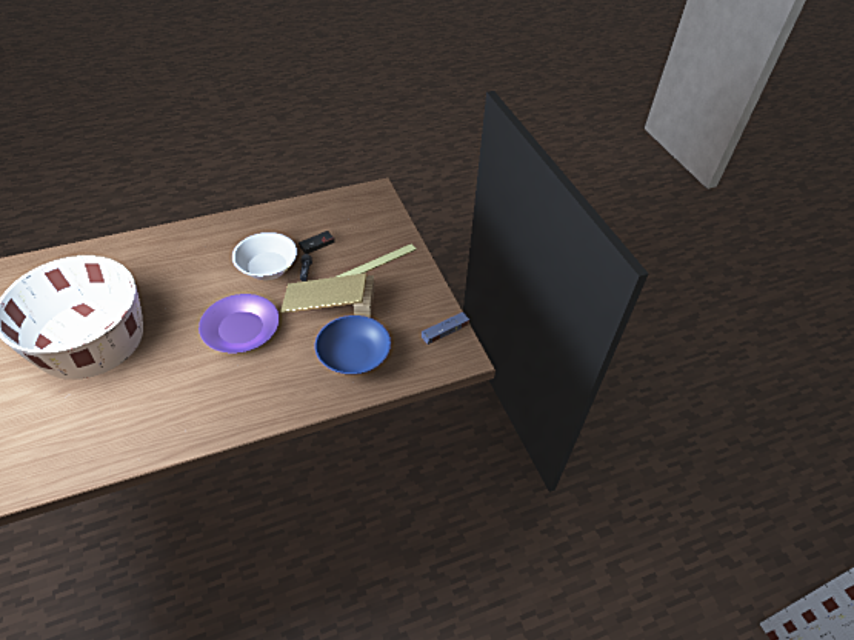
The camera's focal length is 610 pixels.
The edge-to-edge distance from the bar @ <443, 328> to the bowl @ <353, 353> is 7.0 centimeters.
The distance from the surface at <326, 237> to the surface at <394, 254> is 15.9 centimeters.
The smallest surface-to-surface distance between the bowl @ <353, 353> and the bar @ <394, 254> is 12.6 centimeters.
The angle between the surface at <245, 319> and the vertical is 89°.
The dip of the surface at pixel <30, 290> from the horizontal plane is 82°.
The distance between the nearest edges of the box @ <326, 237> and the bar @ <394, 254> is 9.9 centimeters.
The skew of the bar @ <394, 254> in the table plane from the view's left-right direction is 34°.
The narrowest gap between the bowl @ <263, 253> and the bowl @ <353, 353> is 17.4 centimeters.
